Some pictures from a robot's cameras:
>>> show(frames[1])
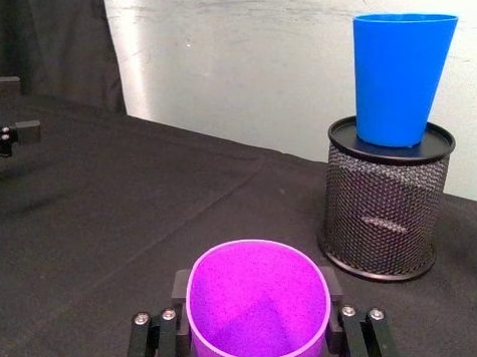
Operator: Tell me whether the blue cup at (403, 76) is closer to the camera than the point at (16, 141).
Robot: yes
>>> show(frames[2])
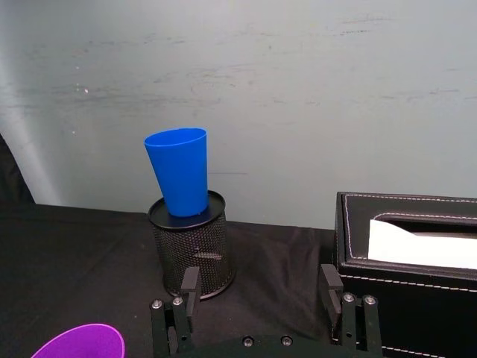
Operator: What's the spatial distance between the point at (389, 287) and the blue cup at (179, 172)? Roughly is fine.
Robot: 20 centimetres
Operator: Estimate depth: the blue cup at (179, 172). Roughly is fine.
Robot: 28 centimetres
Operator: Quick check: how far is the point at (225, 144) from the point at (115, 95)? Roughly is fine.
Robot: 32 centimetres
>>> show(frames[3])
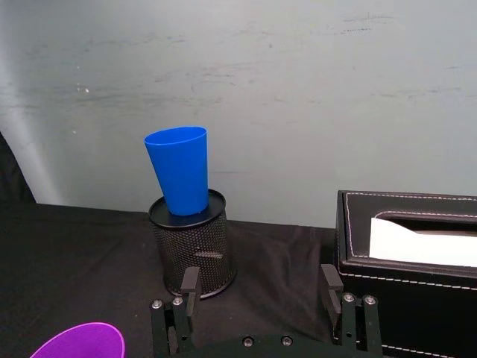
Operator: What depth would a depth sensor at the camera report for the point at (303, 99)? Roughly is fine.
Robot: 65 centimetres
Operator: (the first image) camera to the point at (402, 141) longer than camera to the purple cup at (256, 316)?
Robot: yes
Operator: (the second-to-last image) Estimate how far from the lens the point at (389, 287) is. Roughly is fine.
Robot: 22 centimetres
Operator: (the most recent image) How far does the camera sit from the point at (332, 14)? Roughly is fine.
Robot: 57 centimetres
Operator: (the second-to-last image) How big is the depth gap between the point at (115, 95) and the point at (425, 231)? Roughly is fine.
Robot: 49 centimetres
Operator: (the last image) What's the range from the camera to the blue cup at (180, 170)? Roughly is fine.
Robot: 28 centimetres
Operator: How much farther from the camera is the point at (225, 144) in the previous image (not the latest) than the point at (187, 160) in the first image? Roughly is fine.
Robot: 26 centimetres
